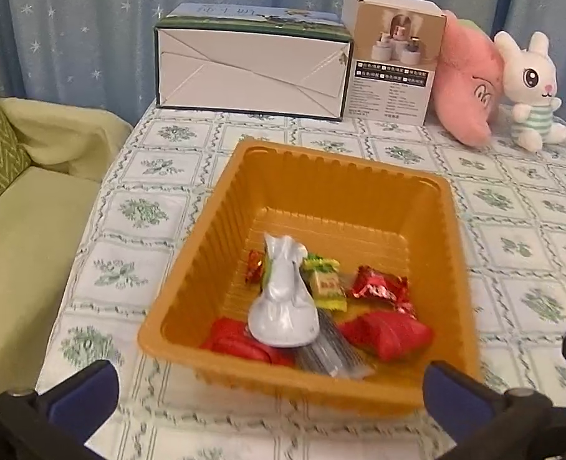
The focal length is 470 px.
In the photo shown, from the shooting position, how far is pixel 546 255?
467 mm

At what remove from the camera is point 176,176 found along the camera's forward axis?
51.1 cm

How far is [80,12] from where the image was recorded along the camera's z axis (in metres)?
1.01

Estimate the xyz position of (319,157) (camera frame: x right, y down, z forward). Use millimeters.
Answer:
(36, -71, 454)

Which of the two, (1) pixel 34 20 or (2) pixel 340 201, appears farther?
(1) pixel 34 20

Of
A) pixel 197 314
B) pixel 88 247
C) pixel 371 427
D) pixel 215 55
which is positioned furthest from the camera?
pixel 215 55

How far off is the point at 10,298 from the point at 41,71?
27.11 inches

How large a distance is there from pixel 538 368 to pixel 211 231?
0.986 feet

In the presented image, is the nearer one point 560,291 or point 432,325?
point 432,325

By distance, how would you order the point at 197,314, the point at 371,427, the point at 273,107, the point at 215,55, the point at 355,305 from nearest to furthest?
the point at 371,427 < the point at 197,314 < the point at 355,305 < the point at 215,55 < the point at 273,107

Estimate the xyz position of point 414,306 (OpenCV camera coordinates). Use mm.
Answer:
(114, 65, 387)

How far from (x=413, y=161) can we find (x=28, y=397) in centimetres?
56.9

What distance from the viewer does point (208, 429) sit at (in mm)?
287

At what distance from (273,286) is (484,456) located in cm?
27.8

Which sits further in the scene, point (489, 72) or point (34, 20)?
point (34, 20)

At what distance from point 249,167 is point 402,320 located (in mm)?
216

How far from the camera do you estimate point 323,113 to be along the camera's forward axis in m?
0.66

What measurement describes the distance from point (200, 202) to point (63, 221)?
617 mm

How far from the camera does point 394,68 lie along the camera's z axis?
2.091 feet

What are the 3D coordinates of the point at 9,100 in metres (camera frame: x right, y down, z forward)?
(-0.736, -0.362, 1.072)

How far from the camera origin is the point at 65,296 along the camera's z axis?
1.244 feet

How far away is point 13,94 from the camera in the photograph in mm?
1179

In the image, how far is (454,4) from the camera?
29.67 inches
